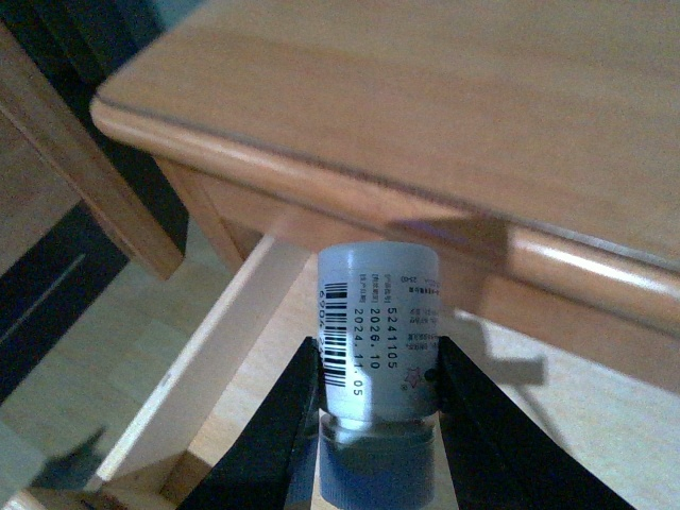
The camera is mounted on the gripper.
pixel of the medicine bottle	[376, 329]
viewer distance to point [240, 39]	25.2 centimeters.
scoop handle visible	False.
